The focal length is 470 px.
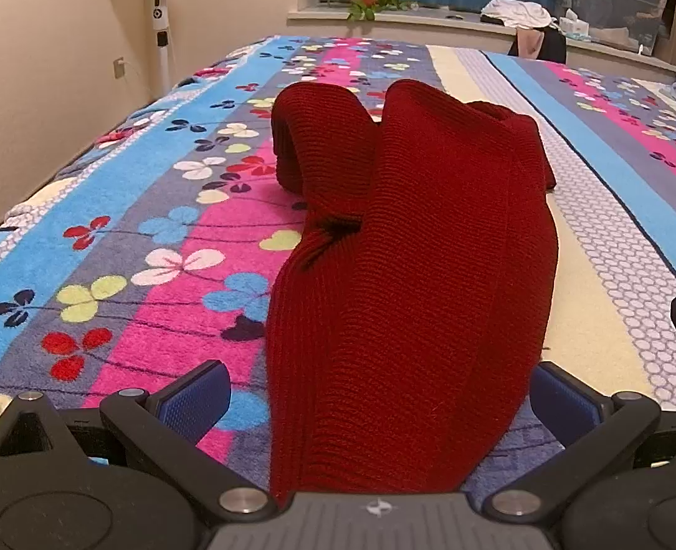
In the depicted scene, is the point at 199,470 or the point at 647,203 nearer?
the point at 199,470

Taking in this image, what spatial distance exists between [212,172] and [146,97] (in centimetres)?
185.3

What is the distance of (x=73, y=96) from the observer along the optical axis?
1.55 m

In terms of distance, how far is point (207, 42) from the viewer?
6.315 feet

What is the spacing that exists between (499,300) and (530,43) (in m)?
1.95

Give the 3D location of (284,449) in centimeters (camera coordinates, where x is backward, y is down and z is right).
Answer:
(-25.9, 10.2, -3.3)

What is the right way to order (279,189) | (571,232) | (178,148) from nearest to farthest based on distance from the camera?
1. (571,232)
2. (279,189)
3. (178,148)

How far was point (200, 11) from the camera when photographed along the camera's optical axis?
1834mm

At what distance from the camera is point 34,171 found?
4.627 feet

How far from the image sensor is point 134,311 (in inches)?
14.14

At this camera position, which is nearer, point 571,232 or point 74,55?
point 571,232

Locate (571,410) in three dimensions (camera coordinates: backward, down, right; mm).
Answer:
(-106, 36, 59)

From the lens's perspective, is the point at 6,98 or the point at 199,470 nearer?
the point at 199,470

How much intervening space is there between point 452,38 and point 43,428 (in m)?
2.19

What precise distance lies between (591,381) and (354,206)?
0.26 m

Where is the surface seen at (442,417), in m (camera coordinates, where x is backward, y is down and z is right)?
(-0.257, 0.084, 0.060)

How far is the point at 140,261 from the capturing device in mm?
417

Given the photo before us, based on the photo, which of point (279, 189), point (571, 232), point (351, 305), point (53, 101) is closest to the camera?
point (351, 305)

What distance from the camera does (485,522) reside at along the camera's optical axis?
56 millimetres

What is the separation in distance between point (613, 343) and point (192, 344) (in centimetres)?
33.5

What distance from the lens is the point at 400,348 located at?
276 millimetres

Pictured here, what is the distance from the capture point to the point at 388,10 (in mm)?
1996

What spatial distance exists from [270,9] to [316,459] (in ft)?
6.91
